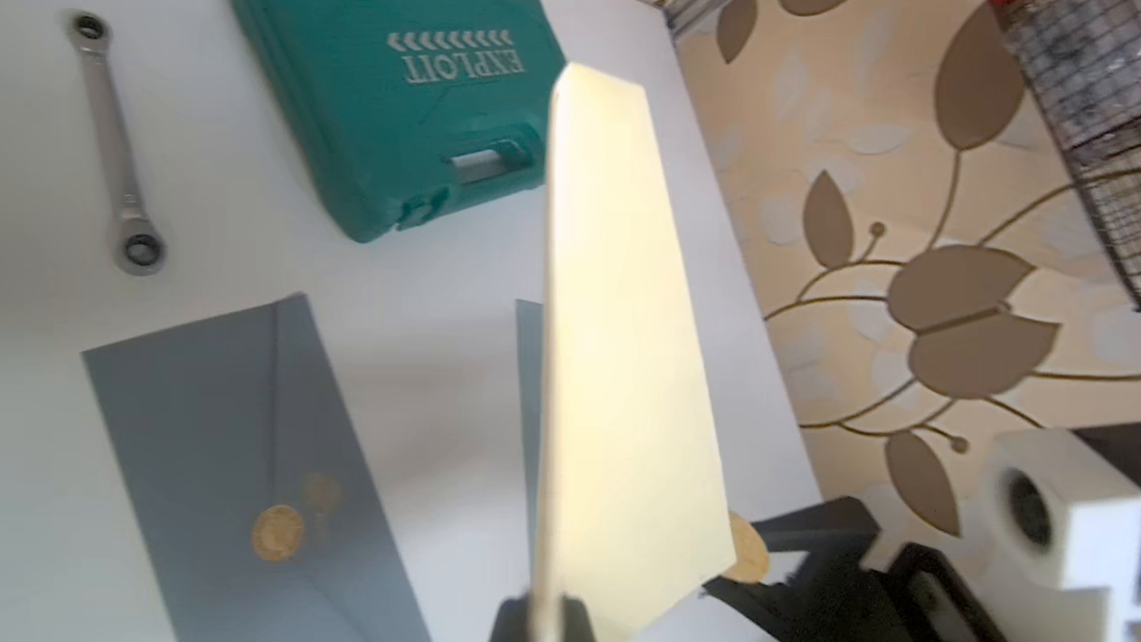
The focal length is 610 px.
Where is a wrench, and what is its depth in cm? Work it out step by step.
Pixel: (138, 247)
Edges: (90, 12), (144, 274)
Apparent size = √((144 − 90)² + (274 − 12)²) = 268 px
Real size ≈ 14.2 cm
Depth = focal length × real size ÷ apparent size = 610 × 14.2 ÷ 268 = 32.3 cm
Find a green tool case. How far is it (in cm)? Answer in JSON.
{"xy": [403, 43], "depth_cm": 40.1}
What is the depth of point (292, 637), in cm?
30.1
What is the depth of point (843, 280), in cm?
71.9
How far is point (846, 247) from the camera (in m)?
0.716
